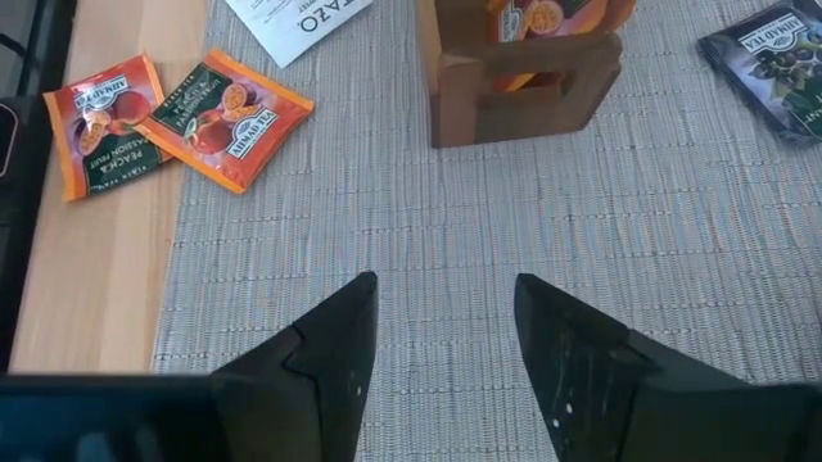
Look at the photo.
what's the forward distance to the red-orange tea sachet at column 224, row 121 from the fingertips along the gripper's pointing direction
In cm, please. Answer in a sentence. Ignoring sideways offset, the red-orange tea sachet at column 224, row 121 is ahead of the fingertips along the gripper's pointing direction by 13.4 cm.
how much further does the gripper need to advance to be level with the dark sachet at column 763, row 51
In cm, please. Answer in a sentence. Ignoring sideways offset, the dark sachet at column 763, row 51 is ahead of the fingertips along the gripper's pointing direction by 13.5 cm.
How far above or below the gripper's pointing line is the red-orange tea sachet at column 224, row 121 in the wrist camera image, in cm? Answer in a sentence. The gripper's vertical error to the red-orange tea sachet at column 224, row 121, expressed in its own frame, is 3.2 cm up.
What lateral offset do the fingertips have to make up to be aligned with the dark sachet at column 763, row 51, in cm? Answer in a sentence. The side offset from the fingertips to the dark sachet at column 763, row 51 works out to 17.1 cm to the right.
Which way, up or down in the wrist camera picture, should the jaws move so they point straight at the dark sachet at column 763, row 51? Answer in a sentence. Aiming the end effector at the dark sachet at column 763, row 51 requires, in the camera image, a move up.
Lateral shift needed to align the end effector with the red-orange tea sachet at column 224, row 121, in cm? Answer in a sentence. The arm's lateral step to align the jaws with the red-orange tea sachet at column 224, row 121 is 11.1 cm to the left.
